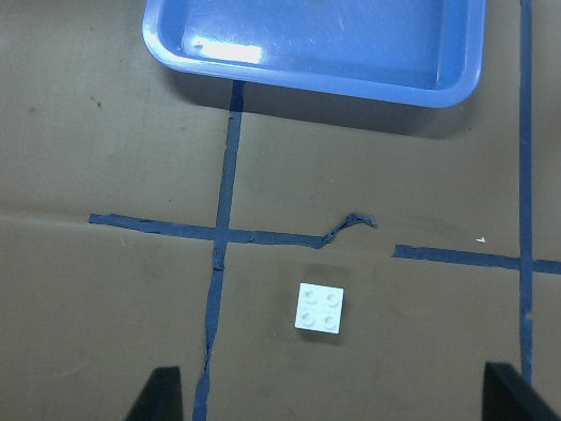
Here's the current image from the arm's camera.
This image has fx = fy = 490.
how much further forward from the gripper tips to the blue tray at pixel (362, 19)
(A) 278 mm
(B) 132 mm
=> A
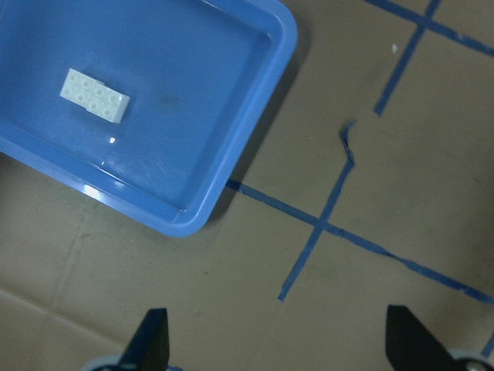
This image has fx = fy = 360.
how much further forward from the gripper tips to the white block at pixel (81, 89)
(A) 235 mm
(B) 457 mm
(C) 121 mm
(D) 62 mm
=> A
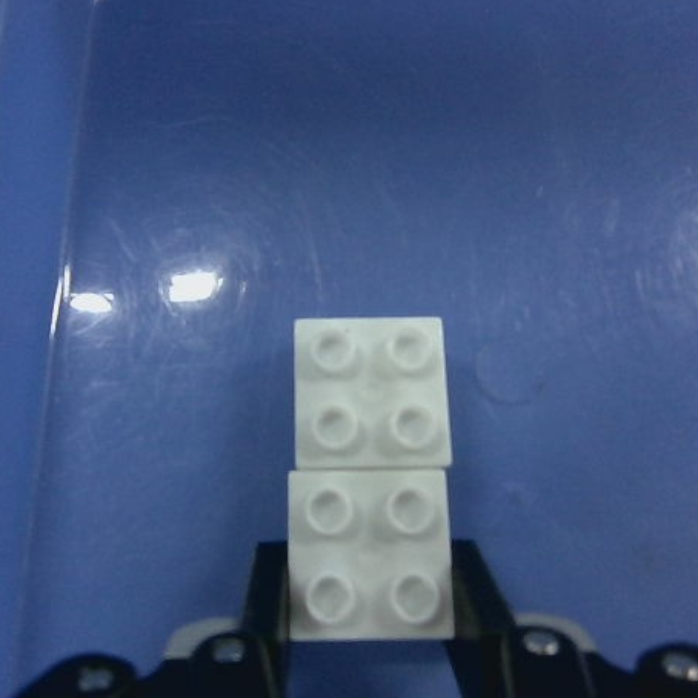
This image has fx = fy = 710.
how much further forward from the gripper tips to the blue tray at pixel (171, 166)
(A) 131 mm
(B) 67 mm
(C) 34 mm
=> C
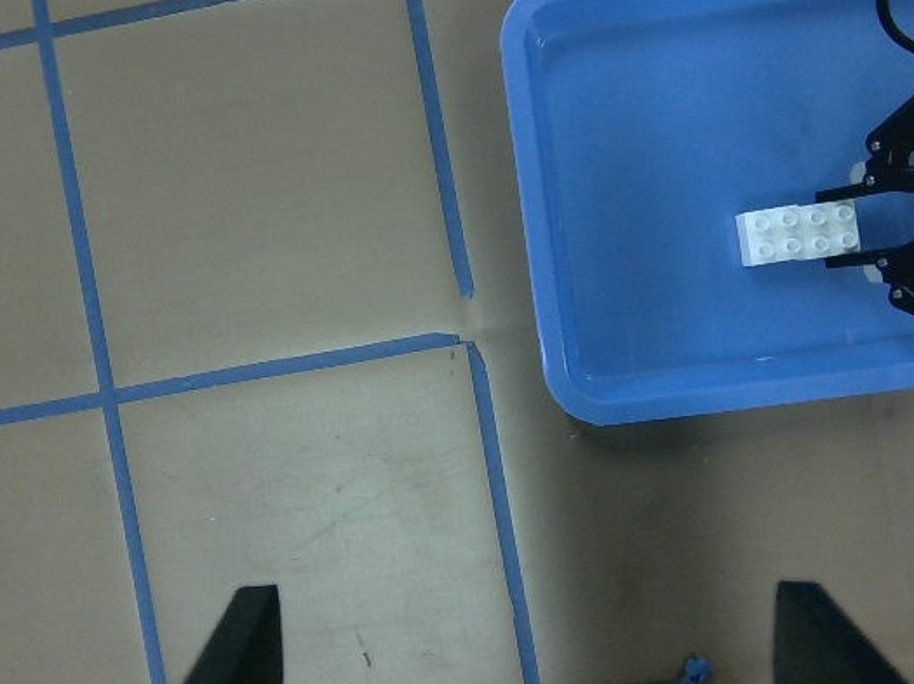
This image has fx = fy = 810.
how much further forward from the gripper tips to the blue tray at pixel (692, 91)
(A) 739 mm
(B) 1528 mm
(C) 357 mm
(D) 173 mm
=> C
